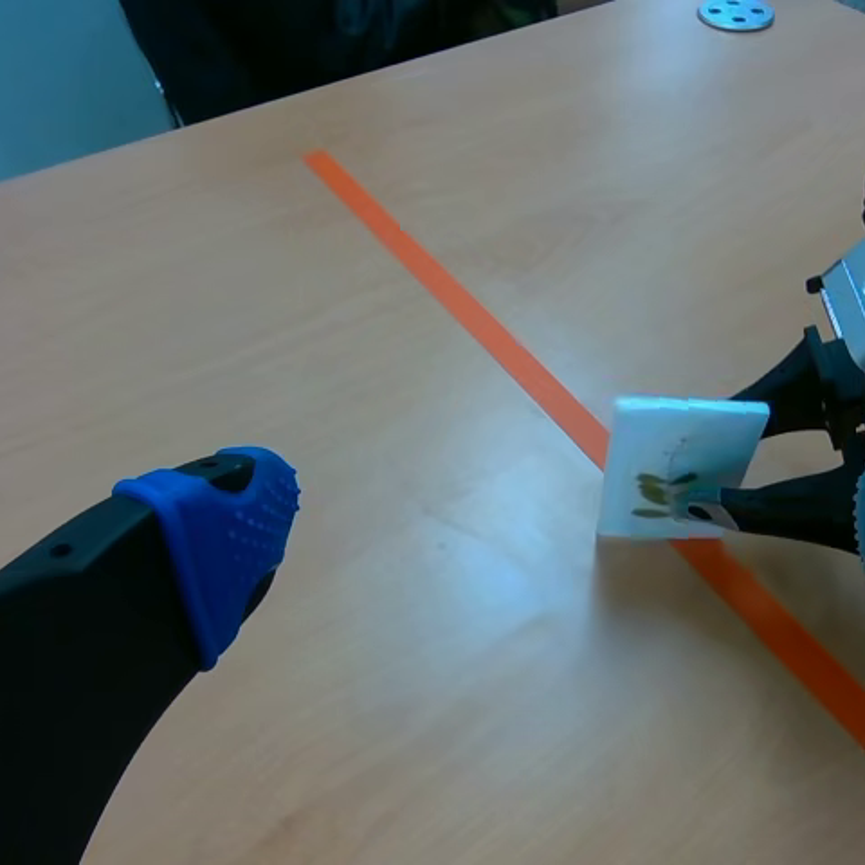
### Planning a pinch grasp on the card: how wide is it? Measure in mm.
60 mm

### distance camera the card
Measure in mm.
298 mm

